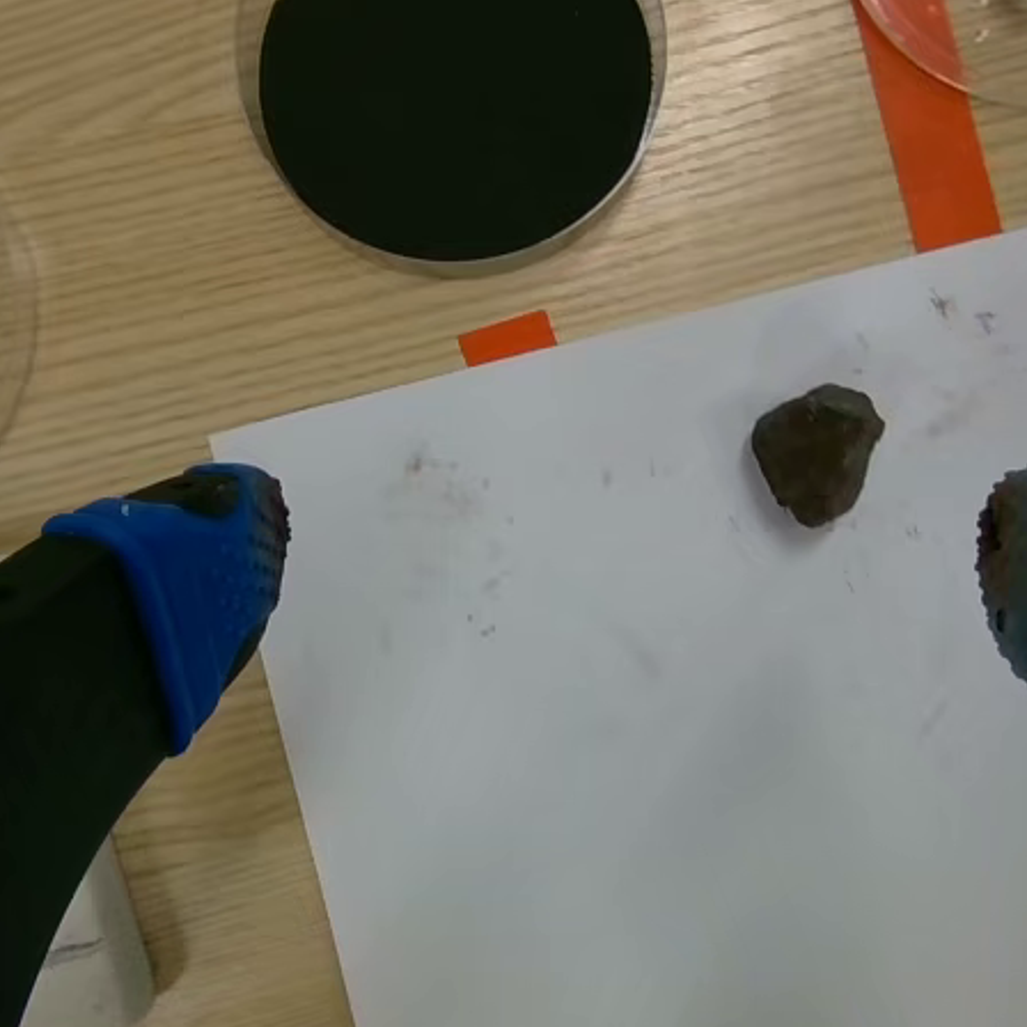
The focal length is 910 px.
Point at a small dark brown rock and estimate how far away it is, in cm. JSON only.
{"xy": [817, 438], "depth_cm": 17.9}
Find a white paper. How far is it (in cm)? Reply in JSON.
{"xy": [665, 764], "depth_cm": 19.5}
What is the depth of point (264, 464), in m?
0.195
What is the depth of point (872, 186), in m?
0.198
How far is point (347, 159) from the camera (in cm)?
19.3
